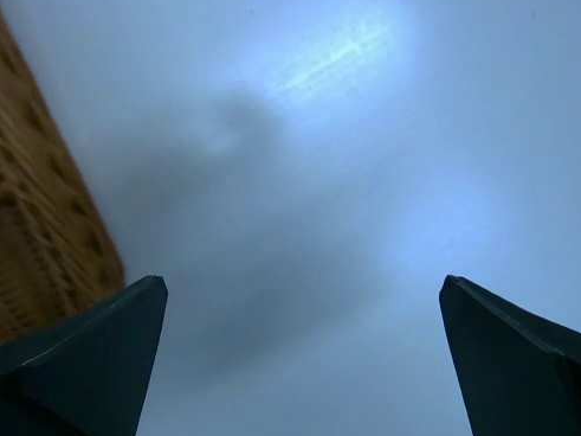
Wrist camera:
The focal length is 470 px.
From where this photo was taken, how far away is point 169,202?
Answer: The depth is 0.283 m.
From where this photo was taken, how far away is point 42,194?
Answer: The depth is 0.217 m.
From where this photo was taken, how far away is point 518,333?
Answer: The depth is 0.094 m.
